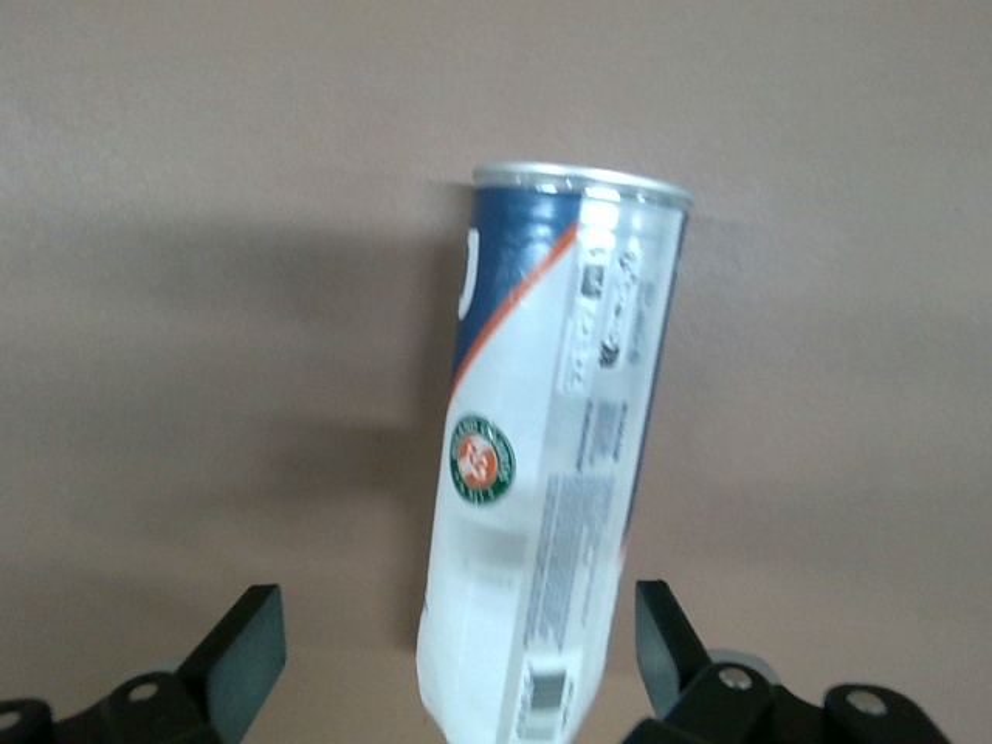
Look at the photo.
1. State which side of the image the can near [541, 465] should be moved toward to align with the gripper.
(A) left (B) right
(A)
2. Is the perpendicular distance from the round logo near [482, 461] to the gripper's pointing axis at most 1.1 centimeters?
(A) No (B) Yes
(A)
